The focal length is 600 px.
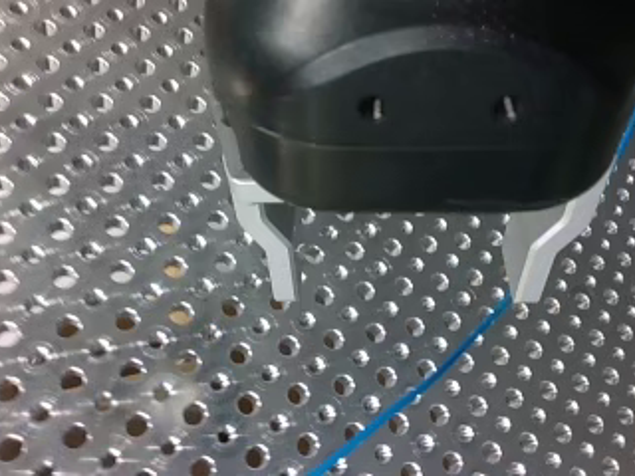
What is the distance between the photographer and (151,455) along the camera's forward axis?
0.218 metres

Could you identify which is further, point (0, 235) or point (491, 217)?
point (491, 217)

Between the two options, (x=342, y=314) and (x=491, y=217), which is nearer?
(x=342, y=314)

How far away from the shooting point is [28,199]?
24.5 cm

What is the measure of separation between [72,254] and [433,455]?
0.543 ft

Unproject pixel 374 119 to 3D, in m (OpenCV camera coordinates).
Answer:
(0.008, -0.016, 0.080)

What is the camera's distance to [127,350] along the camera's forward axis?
0.758 ft

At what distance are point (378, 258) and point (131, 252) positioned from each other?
10.7 cm

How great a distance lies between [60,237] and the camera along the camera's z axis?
0.243 m

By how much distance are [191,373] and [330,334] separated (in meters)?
0.060

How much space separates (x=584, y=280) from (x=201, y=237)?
199mm

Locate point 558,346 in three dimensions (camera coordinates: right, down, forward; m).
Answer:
(0.119, 0.054, 0.290)

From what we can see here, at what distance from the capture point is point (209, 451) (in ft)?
0.733

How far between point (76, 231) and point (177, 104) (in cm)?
7.7

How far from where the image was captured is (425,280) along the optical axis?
282 mm

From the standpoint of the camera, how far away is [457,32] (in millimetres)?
70

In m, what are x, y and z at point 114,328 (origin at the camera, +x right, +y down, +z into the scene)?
(-0.076, 0.034, 0.233)

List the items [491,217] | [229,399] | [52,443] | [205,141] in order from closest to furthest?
[52,443]
[229,399]
[205,141]
[491,217]

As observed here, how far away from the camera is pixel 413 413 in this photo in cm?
25.2

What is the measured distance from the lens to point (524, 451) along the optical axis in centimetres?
26.0

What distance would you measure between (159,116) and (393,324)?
14.0cm

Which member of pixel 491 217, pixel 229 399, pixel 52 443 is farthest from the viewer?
pixel 491 217
